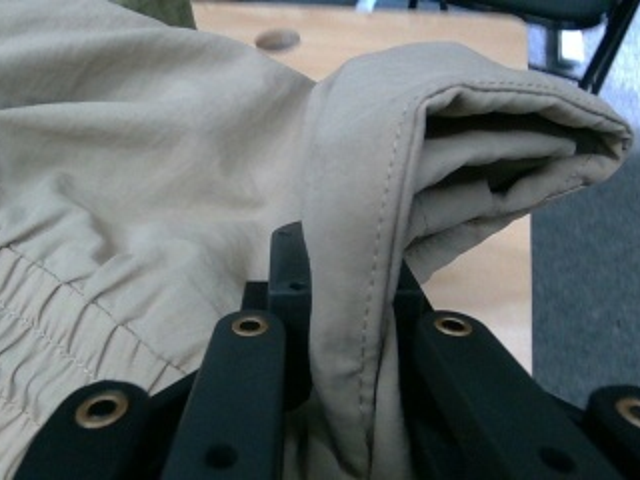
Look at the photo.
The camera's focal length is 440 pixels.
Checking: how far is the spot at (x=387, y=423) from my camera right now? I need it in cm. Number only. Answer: 7.3
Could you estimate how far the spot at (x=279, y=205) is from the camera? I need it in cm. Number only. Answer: 15.9
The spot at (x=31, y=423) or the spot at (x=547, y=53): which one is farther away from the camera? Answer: spot at (x=547, y=53)
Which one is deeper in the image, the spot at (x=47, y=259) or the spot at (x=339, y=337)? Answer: spot at (x=47, y=259)
